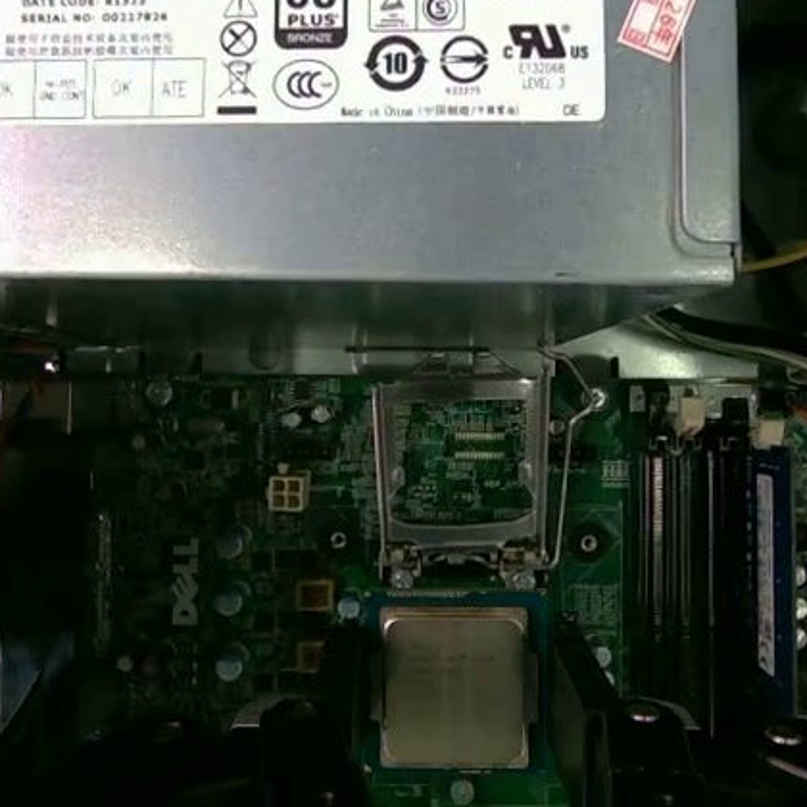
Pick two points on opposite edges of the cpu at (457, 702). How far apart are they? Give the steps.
Physical span ~ 3.3 cm
Opposite edges: (457, 608), (457, 769)
Span in the image = 769 - 608 = 161 px
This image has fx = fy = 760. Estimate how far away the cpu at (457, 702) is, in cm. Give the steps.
Depth = focal length * physical span / span in the image = 760 * 3.3 / 161 = 15.6 cm
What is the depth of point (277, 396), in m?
0.232
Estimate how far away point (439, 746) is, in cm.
15.4
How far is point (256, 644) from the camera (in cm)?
22.9
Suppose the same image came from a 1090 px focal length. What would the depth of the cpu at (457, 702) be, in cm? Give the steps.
Depth = focal length * physical span / span in the image = 1090 * 3.3 / 161 = 22.3 cm
